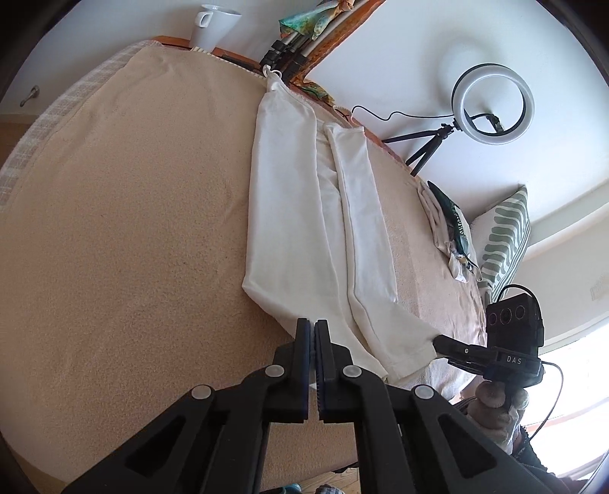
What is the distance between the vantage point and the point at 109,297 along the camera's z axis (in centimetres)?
10.9

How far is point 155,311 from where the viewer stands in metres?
0.127

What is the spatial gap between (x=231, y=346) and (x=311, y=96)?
0.495 meters

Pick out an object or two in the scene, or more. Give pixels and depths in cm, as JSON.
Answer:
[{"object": "long white cotton garment", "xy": [289, 212], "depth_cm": 22.2}, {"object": "beige bed cover", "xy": [126, 228], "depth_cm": 12.9}]

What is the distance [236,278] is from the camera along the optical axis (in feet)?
0.563

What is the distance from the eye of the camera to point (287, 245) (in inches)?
8.12

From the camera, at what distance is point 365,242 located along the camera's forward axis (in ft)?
0.929

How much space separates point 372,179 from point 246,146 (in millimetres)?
215

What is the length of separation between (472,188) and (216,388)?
3.374 feet

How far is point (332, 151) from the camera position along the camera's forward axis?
31.4 cm

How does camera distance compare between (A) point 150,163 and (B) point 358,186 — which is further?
(B) point 358,186

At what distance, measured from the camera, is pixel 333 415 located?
0.067 meters

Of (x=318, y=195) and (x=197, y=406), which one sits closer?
(x=197, y=406)

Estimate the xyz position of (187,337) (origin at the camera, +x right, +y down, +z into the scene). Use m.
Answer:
(-0.079, 0.049, 0.134)

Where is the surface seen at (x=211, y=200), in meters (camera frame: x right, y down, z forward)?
(-0.081, -0.053, 0.181)

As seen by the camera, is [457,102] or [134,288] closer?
[134,288]

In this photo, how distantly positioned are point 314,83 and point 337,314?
0.498 m

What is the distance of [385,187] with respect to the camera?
41.0cm
